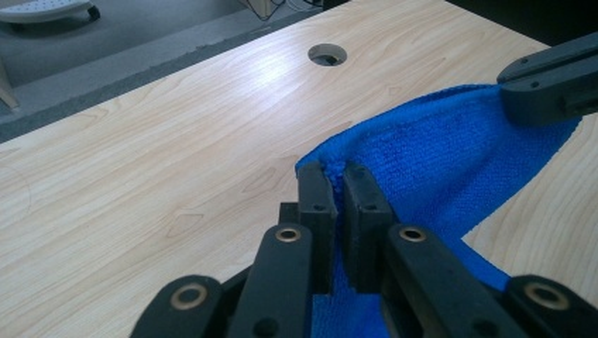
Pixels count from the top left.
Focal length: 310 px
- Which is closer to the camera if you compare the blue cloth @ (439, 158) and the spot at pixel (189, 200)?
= blue cloth @ (439, 158)
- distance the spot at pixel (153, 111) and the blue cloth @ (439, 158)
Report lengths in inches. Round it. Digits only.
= 12
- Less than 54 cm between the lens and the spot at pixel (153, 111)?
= yes
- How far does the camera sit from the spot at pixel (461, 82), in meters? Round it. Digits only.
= 0.36
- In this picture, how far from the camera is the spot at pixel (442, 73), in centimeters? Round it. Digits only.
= 37
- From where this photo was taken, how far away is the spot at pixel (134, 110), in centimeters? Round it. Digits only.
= 32
